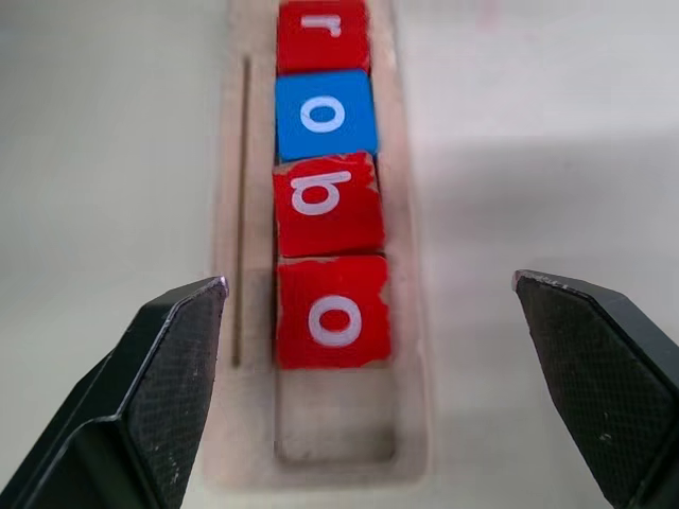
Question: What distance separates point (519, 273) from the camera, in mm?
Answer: ~100 mm.

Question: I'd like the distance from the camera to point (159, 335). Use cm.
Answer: ~6.7 cm.

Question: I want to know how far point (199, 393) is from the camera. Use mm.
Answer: ~80 mm.

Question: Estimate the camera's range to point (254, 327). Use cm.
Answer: ~11.9 cm.

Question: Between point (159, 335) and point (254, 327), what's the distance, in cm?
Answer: ~5.2 cm.

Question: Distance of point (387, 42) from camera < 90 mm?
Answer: No.

